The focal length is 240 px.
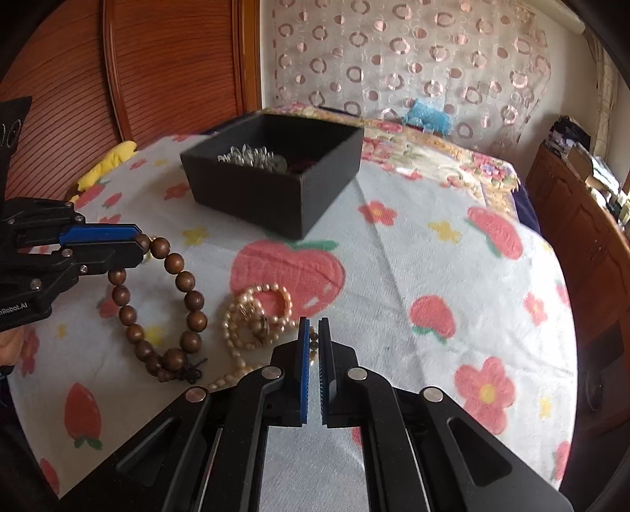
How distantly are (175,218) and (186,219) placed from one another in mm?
14

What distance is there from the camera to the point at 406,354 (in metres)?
0.130

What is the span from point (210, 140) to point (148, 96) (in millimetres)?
866

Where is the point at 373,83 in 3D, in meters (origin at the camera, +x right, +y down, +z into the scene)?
(0.468, -1.441, 1.485)

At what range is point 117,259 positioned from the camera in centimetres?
10.4

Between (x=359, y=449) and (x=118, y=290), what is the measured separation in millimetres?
160

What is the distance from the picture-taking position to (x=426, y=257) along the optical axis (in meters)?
0.178

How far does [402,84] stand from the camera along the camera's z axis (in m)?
1.397

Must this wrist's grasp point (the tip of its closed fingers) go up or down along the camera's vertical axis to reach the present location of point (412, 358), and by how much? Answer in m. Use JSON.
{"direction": "down", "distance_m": 0.019}

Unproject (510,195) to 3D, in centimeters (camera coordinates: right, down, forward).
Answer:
(88.3, -31.6, 78.7)

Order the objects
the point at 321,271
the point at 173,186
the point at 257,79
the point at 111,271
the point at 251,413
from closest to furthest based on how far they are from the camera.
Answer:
the point at 251,413
the point at 111,271
the point at 321,271
the point at 173,186
the point at 257,79

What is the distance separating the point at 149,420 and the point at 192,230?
0.157 meters

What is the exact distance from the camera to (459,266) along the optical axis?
0.173 metres

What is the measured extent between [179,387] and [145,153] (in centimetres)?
42.8

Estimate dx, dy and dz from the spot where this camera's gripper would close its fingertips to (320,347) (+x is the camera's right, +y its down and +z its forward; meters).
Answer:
(0.002, -0.002, -0.032)

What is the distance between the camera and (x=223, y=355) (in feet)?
0.417

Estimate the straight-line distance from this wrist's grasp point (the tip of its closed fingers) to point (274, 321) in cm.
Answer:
2.6

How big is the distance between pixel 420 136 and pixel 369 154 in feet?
1.391

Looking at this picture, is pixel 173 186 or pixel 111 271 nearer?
pixel 111 271

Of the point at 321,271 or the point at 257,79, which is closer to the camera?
the point at 321,271

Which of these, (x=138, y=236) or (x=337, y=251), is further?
(x=337, y=251)

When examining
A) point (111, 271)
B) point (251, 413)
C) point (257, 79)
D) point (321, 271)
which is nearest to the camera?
point (251, 413)

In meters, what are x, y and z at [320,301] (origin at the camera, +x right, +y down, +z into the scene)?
(0.004, 0.023, 0.152)

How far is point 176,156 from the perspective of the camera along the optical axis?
0.301m

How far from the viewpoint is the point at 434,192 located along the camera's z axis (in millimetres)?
240

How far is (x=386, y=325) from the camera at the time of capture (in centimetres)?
14.2

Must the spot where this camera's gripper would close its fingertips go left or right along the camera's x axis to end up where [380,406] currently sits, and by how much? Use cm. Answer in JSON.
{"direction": "right", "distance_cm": 1.9}
